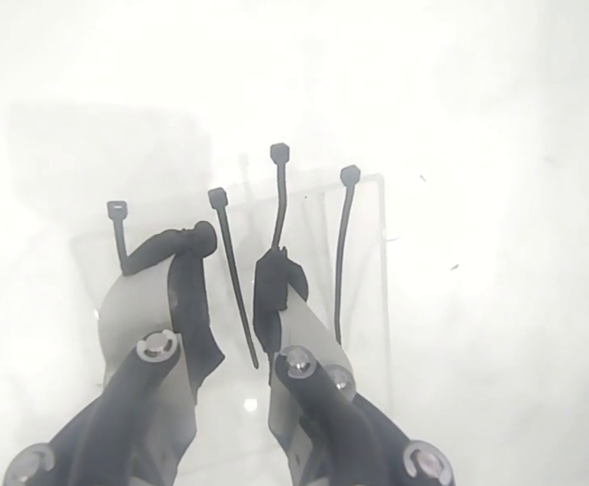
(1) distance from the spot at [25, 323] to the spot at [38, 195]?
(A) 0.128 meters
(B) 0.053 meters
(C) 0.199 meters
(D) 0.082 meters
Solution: (B)
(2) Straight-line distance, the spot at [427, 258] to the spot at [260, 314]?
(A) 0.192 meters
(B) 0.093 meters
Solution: (B)
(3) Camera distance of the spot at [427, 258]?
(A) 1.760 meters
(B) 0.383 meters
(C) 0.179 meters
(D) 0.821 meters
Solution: (C)
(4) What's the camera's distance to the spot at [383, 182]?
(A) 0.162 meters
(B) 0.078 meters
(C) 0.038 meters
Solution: (A)
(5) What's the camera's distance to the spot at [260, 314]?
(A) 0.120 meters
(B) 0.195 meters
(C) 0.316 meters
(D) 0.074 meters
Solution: (A)
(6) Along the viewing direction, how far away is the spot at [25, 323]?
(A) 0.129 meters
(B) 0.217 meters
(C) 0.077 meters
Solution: (A)
